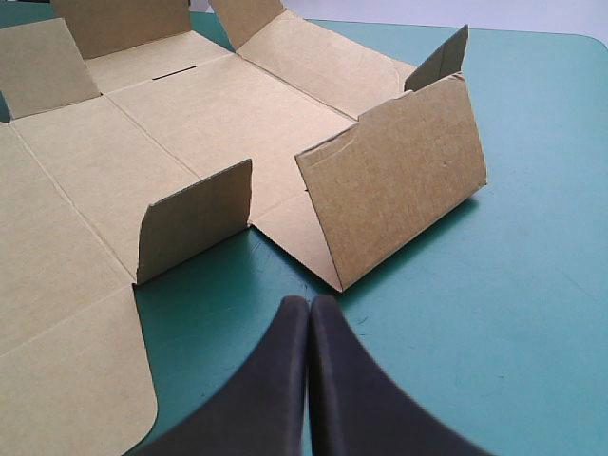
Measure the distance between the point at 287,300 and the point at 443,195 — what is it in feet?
0.92

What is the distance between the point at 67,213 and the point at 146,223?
132 millimetres

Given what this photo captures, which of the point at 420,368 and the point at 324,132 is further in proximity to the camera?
the point at 324,132

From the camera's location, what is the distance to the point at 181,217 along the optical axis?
0.30 metres

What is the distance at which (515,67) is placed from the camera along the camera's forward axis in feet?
1.97

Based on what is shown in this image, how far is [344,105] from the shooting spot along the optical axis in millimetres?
517

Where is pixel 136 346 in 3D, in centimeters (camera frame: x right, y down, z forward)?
(-10.3, 8.7, 29.2)

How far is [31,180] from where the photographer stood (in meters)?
0.41

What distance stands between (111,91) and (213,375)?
0.37 metres

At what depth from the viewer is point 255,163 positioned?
0.44 m

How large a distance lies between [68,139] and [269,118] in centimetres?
19.6

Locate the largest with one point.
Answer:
(399, 181)

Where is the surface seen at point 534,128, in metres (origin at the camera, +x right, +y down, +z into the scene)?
(0.242, -0.081, 0.494)

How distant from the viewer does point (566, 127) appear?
497 mm

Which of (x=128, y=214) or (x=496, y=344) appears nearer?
(x=496, y=344)

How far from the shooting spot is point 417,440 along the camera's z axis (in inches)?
2.47

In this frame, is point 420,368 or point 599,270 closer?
point 420,368

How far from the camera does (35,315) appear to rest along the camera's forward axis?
306mm
